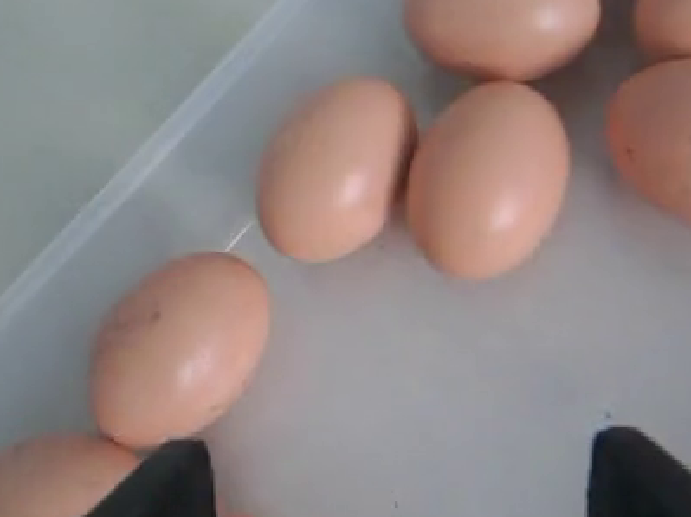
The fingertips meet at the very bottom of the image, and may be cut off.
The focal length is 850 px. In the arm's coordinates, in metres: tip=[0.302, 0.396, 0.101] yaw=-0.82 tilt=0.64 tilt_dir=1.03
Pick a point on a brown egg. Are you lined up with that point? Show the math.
Brown egg: at (504, 7)
Where the gripper would land if lowered straight down: (472, 491)
Gap right in the image ≈ 0.013 m
Gap up in the image ≈ 0.133 m
Image right, in the arm's axes = (cos(yaw), sin(yaw)) = (cos(-0.82), sin(-0.82)) = (0.682, -0.731)
Image up, in the arm's axes = (-sin(yaw), cos(yaw)) = (0.731, 0.682)
Move = gap right * image right + gap up * image up = 0.013 * (0.682, -0.731) + 0.133 * (0.731, 0.682) = (0.106, 0.081) m
Goal = tip + move = (0.302, 0.396) + (0.106, 0.081) = (0.408, 0.477) m
Length of the move = sqrt(0.106^2 + 0.081^2) = 0.133 m
Lined up (within 0.02 m)? 0.133 >= 0.02, so no
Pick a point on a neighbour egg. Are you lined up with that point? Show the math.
Neighbour egg: at (489, 172)
Where the gripper would land if lowered straight down: (472, 491)
Gap right in the image ≈ 0.009 m
Gap up in the image ≈ 0.081 m
Image right, in the arm's axes = (cos(yaw), sin(yaw)) = (cos(-0.82), sin(-0.82)) = (0.682, -0.731)
Image up, in the arm's axes = (-sin(yaw), cos(yaw)) = (0.731, 0.682)
Move = gap right * image right + gap up * image up = 0.009 * (0.682, -0.731) + 0.081 * (0.731, 0.682) = (0.065, 0.049) m
Goal = tip + move = (0.302, 0.396) + (0.065, 0.049) = (0.367, 0.445) m
Length of the move = sqrt(0.065^2 + 0.049^2) = 0.081 m
Lined up (within 0.02 m)? 0.081 >= 0.02, so no
